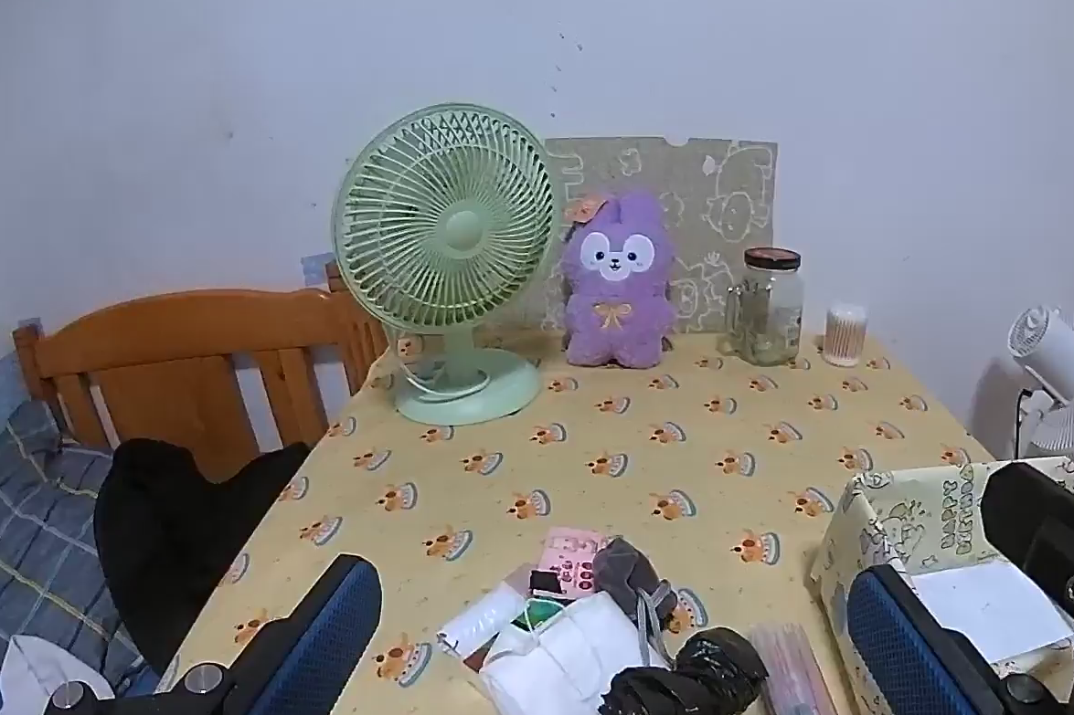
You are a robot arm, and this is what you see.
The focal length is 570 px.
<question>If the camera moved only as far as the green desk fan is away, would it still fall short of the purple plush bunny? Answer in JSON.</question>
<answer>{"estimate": "yes"}</answer>
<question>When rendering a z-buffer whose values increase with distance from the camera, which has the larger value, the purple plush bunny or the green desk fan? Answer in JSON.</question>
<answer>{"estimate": "the purple plush bunny"}</answer>
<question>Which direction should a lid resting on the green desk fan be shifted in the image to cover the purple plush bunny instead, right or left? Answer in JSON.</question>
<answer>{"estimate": "right"}</answer>
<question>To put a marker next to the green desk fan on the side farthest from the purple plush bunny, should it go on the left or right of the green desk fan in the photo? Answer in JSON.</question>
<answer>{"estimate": "left"}</answer>
